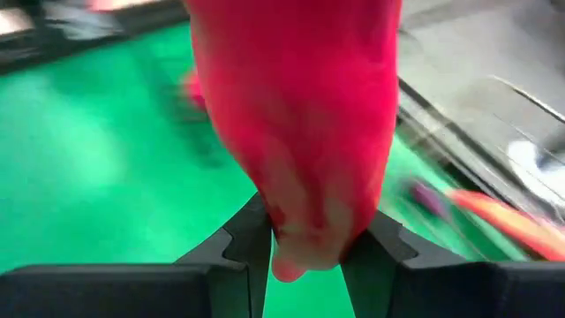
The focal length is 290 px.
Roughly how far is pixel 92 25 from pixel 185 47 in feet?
0.461

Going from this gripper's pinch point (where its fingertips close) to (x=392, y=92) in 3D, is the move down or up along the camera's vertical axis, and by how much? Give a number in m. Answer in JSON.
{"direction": "up", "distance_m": 0.031}

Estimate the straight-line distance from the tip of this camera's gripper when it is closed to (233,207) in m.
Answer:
0.231

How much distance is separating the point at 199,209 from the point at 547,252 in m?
0.370

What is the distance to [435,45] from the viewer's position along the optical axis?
2.053 m

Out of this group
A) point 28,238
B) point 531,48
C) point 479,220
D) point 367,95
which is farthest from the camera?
point 531,48

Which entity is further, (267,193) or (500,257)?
(500,257)

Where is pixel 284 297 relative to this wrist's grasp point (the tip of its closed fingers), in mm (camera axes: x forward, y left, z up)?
(169, 8, -118)

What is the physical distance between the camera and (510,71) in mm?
1942

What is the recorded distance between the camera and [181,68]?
44.7 cm

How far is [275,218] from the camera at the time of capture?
0.270ft

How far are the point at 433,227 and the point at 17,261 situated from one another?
0.437m

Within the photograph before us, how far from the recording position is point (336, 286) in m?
0.288

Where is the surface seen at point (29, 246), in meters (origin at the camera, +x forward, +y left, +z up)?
(0.284, 0.253, -0.090)

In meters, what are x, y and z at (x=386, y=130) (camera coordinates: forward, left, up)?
(0.061, -0.022, 0.006)

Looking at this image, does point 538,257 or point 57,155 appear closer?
point 538,257

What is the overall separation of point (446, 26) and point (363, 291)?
2699 mm

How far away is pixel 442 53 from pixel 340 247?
2344 mm

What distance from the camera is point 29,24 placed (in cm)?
39.9

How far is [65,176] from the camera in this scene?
1.082 ft

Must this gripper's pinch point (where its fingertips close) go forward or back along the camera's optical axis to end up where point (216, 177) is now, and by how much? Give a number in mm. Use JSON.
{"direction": "forward", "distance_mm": 238}

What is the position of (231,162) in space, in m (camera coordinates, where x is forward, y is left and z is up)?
(0.361, 0.063, -0.007)

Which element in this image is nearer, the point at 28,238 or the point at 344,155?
the point at 344,155

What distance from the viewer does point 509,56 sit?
205.5cm

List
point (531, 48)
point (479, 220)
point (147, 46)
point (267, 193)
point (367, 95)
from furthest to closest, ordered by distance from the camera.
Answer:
point (531, 48)
point (147, 46)
point (479, 220)
point (267, 193)
point (367, 95)

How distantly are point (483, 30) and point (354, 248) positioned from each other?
9.304ft

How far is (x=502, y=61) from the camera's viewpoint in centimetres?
200.5
